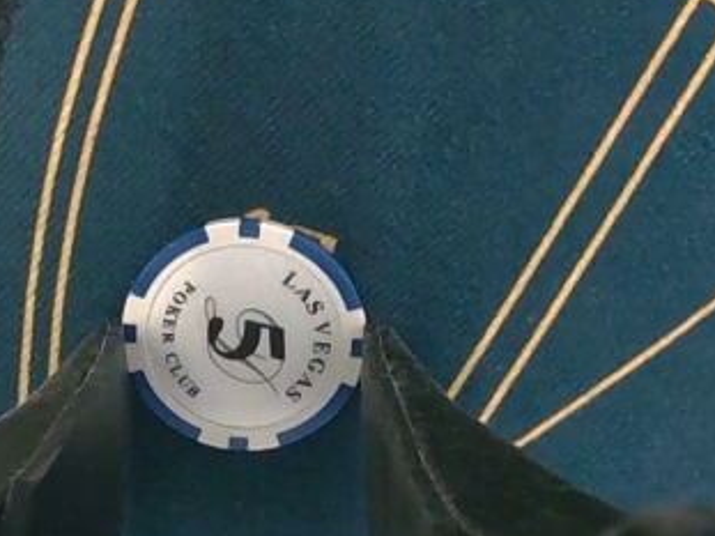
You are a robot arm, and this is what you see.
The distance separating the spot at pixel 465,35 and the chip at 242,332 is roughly 0.06 m.
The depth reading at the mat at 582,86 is 0.14 m.
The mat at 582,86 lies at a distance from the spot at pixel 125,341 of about 0.08 m.
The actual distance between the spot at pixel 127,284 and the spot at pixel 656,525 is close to 0.12 m.
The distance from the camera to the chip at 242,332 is 0.15 m.
